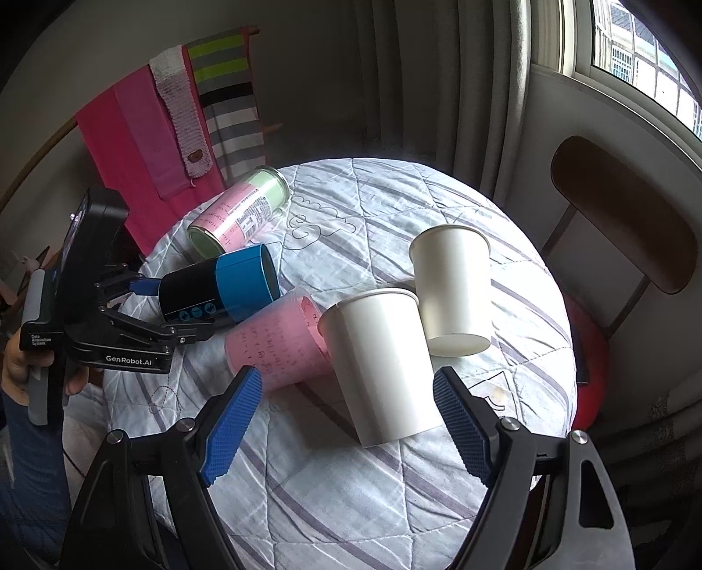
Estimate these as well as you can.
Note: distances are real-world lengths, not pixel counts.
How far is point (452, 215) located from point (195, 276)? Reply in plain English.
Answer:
The real-world distance between point (452, 215) and point (195, 276) is approximately 0.285 meters.
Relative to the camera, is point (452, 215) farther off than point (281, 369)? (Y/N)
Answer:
Y
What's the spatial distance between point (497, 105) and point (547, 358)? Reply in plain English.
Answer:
The real-world distance between point (497, 105) and point (547, 358) is approximately 0.652 meters.
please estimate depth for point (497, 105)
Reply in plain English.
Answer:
Point (497, 105) has a depth from the camera of 0.470 meters.
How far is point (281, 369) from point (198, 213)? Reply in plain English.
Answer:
In the real scene, point (281, 369) and point (198, 213) are separated by 0.339 meters, point to point.
